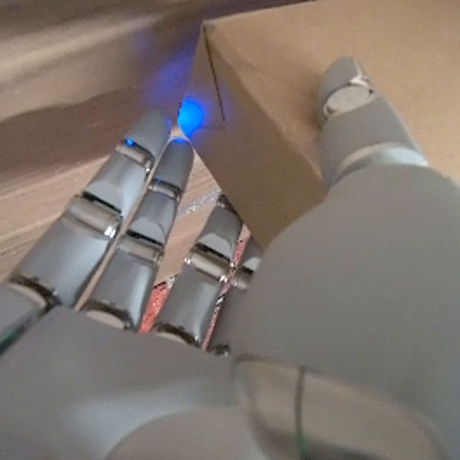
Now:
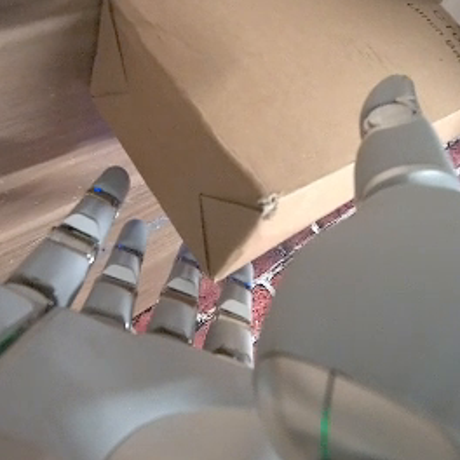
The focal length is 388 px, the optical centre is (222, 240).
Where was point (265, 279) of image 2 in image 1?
hidden
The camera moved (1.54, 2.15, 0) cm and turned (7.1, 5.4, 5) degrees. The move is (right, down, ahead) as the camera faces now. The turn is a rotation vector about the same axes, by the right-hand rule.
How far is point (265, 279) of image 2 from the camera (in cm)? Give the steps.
In image 1: hidden, so can't triangulate
Estimated depth: about 65.1 cm
